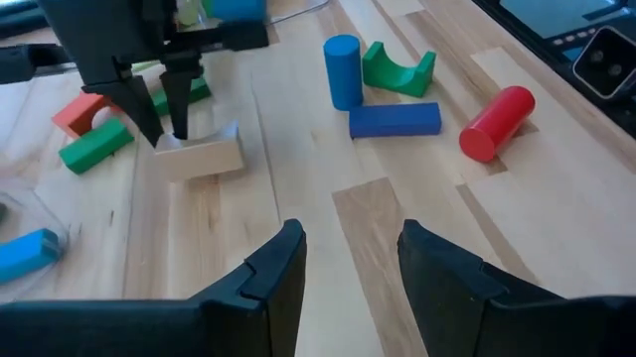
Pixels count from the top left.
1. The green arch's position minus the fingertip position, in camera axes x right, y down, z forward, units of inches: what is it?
(2.7, -4.3, 7.1)
